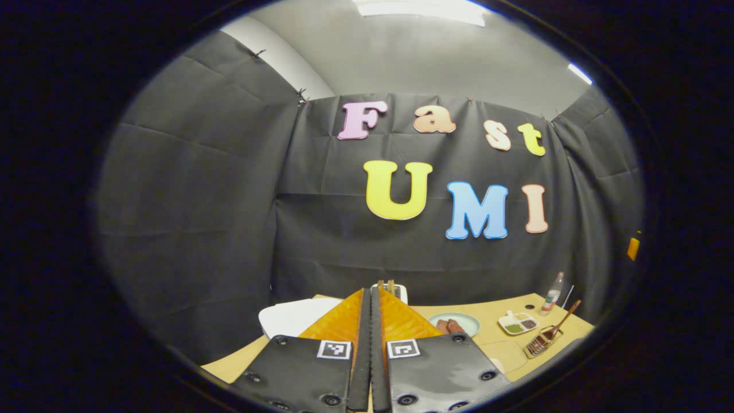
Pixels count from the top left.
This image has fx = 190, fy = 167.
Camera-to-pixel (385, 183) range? Its depth is about 889 mm.
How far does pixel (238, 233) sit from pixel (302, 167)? Around 559 mm.
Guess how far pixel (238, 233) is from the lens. Somewhere near 737 mm.
